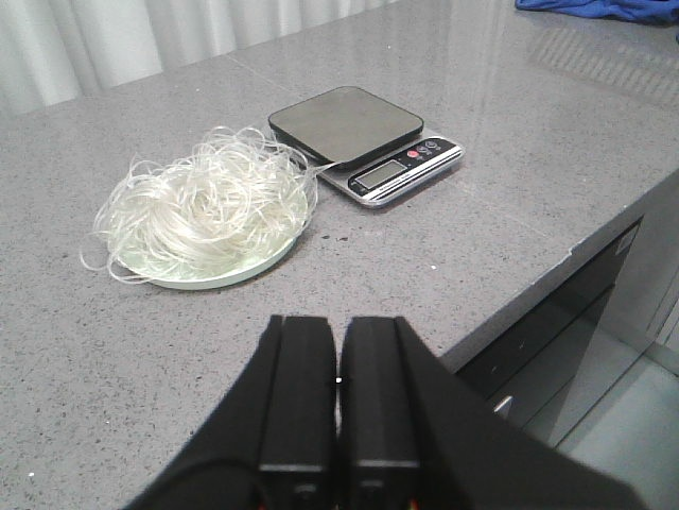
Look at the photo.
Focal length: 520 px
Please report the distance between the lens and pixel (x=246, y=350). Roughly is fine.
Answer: Somewhere near 39 cm.
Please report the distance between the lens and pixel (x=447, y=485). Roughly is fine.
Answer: Somewhere near 7 cm.
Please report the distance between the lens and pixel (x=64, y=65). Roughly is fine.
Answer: Somewhere near 73 cm.
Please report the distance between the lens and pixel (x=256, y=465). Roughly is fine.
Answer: Somewhere near 7 cm.
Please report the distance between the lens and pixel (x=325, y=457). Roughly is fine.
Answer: Somewhere near 7 cm.
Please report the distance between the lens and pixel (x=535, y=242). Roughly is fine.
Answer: Somewhere near 47 cm.
